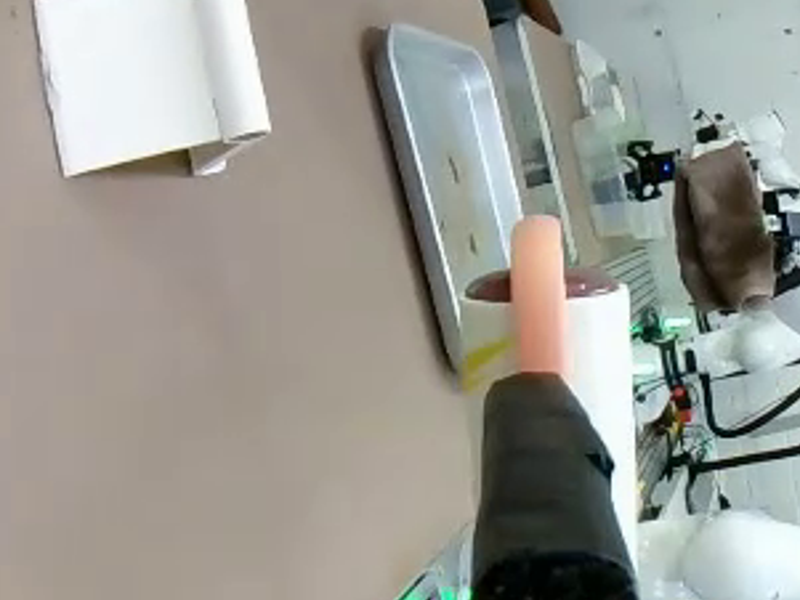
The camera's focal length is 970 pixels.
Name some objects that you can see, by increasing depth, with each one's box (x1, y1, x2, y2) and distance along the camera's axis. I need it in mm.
metal tray: [375, 24, 521, 369]; 998 mm
clear plastic container: [571, 112, 633, 239]; 2373 mm

